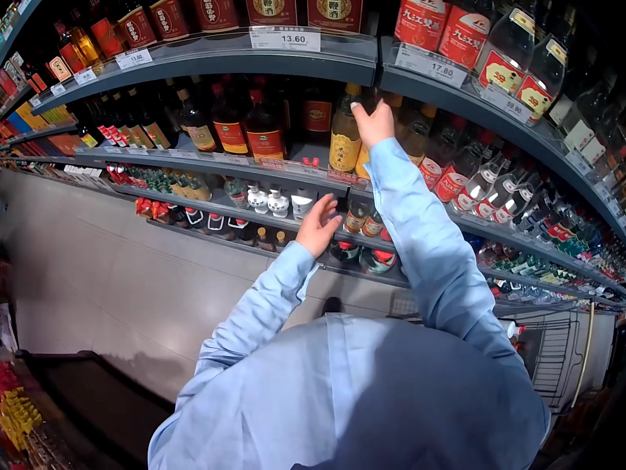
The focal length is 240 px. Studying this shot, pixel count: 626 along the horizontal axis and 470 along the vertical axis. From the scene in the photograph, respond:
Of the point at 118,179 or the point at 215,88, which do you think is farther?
the point at 118,179

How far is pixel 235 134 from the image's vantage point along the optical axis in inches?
20.68

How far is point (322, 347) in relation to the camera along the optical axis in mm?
262

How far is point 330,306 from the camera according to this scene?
127.1cm

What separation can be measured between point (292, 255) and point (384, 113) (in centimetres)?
27.3

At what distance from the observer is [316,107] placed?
0.533 metres

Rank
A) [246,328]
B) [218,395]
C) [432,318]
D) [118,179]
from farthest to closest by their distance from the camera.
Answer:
[118,179], [246,328], [432,318], [218,395]

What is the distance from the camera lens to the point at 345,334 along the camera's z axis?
280 millimetres

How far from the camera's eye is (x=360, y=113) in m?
0.337

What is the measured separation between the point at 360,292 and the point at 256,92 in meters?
1.179

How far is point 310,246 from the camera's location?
0.403 meters

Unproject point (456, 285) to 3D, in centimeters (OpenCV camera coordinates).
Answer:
(20.5, 7.0, 29.1)

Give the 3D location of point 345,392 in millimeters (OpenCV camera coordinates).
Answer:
(39, 163, 212)

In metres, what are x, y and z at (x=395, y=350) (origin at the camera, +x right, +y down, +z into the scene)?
(0.091, 0.122, 0.227)

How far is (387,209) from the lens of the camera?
36.6cm

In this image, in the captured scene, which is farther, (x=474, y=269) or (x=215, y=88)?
(x=215, y=88)

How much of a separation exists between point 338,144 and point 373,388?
44.9 cm

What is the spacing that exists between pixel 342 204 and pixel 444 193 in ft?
1.370

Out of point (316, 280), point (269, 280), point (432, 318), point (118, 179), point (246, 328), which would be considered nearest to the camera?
point (432, 318)

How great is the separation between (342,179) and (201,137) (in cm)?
37.3

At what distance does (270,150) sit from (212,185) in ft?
1.636

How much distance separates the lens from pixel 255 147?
516 mm

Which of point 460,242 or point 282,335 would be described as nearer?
point 282,335
